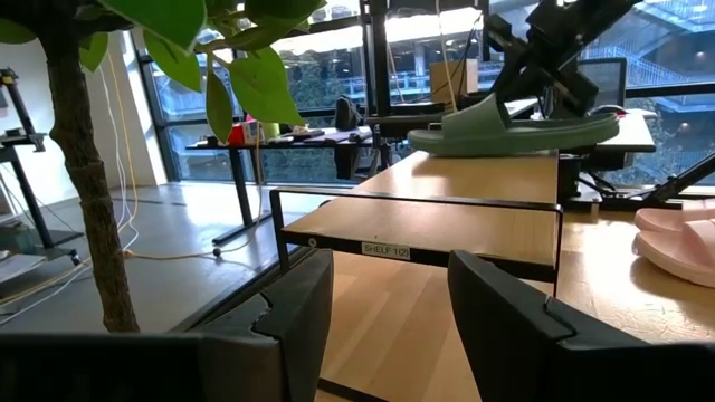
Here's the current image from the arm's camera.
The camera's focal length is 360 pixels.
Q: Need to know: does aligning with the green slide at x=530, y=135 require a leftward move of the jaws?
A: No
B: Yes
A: A
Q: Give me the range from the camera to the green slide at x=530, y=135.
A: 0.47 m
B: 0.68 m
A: A
